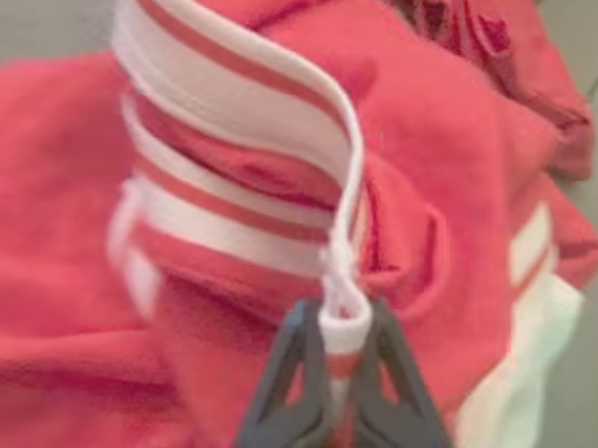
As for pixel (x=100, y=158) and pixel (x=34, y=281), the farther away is pixel (x=100, y=158).
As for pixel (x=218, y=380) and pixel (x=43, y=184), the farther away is pixel (x=43, y=184).
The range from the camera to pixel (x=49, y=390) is 5.5 inches.
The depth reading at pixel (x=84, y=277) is 6.0 inches.
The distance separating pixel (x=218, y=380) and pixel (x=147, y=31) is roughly 2.9 inches.
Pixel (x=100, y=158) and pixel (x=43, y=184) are 0.6 inches apart.
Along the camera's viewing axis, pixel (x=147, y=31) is 5.5 inches out.
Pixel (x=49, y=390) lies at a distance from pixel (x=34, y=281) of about 0.9 inches.
